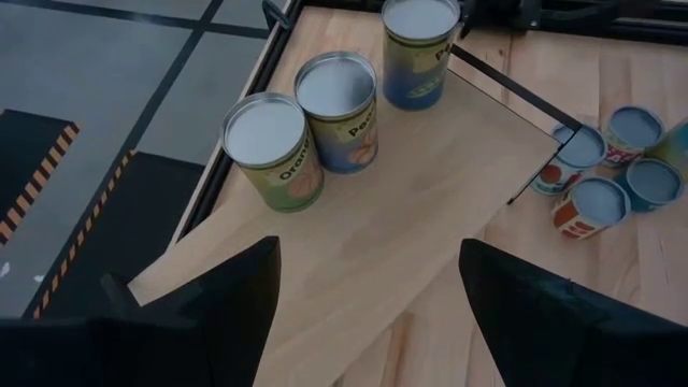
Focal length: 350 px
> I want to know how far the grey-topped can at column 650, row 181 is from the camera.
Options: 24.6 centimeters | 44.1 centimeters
44.1 centimeters
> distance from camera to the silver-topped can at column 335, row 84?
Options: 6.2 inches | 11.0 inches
11.0 inches
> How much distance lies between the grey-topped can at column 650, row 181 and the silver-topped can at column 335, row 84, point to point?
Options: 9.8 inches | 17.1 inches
17.1 inches
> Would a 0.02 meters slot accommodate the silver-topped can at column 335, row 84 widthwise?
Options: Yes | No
No
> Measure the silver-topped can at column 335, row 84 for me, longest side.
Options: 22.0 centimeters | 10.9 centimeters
10.9 centimeters
